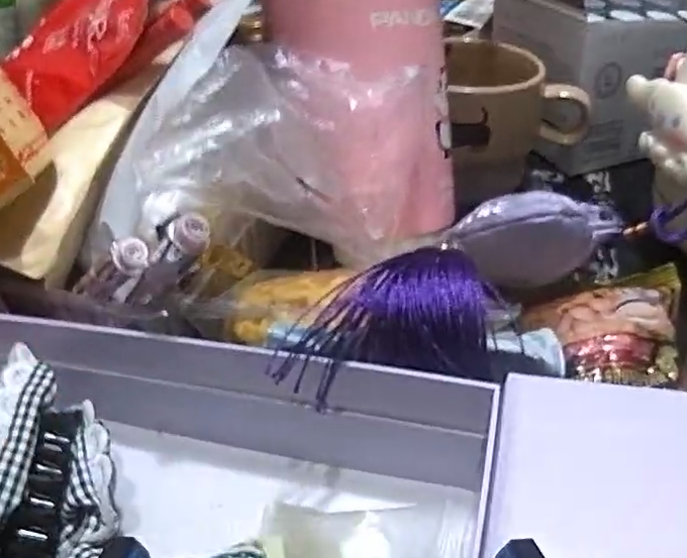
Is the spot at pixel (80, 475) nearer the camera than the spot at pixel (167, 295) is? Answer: yes
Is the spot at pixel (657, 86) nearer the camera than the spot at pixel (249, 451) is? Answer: no
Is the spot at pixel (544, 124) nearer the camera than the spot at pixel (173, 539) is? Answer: no
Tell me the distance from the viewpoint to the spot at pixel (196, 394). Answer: 20.7 centimeters
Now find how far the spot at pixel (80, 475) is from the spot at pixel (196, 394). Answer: 4.9 centimeters
